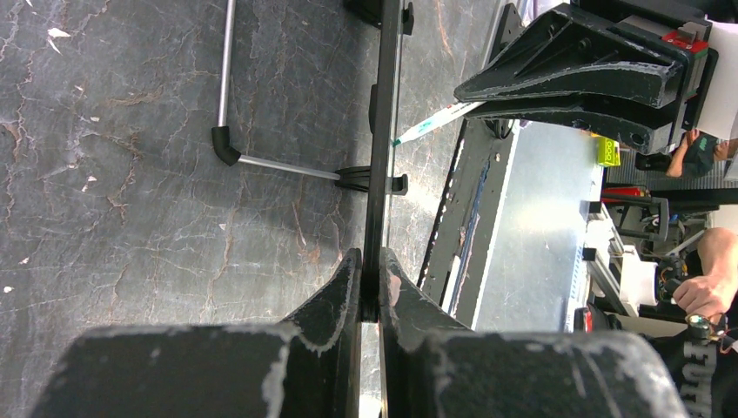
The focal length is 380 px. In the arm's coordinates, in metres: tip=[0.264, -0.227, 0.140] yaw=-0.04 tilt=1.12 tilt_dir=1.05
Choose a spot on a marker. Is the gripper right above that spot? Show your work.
Marker: at (454, 111)
Where the gripper would land: (229, 246)
Offset right in the image ≈ 0.117 m
Offset up in the image ≈ 0.093 m
Image right, in the arm's axes = (cos(yaw), sin(yaw)) = (cos(-0.04), sin(-0.04)) = (0.999, -0.040)
Image up, in the arm's axes = (-sin(yaw), cos(yaw)) = (0.040, 0.999)
Move = offset right × image right + offset up × image up = 0.117 × (0.999, -0.040) + 0.093 × (0.040, 0.999) = (0.121, 0.088) m
Target = tip + move = (0.264, -0.227) + (0.121, 0.088) = (0.385, -0.139) m
Length of the move = √(0.121² + 0.088²) = 0.150 m
Lined up (within 0.02 m)? 0.150 ≥ 0.02, so no
